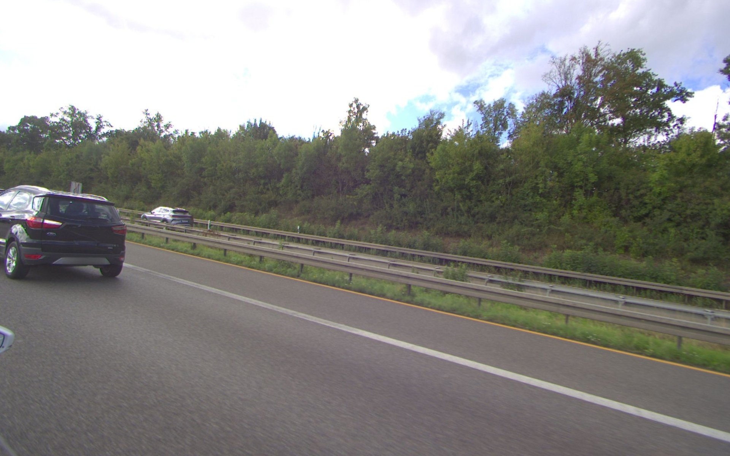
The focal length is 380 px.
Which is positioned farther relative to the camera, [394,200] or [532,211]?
[394,200]

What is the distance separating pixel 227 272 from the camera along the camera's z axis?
11.2m

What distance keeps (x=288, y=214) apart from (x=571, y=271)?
23775 mm

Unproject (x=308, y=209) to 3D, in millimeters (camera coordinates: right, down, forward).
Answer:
(-5139, -2416, 32863)

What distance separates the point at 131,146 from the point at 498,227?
5825cm

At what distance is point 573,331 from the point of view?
8.20 meters

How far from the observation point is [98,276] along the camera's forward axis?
7.88m

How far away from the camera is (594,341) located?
25.3ft

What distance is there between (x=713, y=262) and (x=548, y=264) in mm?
7441

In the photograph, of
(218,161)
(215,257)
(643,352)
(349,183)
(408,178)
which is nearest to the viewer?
(643,352)

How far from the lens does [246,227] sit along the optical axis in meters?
33.1

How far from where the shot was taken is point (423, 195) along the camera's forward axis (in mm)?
28612

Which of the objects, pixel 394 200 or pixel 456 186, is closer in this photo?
pixel 456 186

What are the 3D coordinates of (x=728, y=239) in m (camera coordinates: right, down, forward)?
(19.40, 0.04, 20.12)

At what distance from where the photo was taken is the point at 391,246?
26091 mm

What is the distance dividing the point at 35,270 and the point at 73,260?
4.47ft

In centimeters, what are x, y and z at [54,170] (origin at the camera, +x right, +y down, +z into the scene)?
(-5257, -1096, 6308)

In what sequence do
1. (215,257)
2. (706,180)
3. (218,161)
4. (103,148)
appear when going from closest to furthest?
(215,257)
(706,180)
(218,161)
(103,148)

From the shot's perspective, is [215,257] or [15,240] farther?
[215,257]

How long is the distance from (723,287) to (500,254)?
32.6 feet

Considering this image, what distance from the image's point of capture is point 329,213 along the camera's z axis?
3088 centimetres

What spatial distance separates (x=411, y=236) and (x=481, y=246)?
5672 mm

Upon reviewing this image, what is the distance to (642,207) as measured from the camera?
866 inches
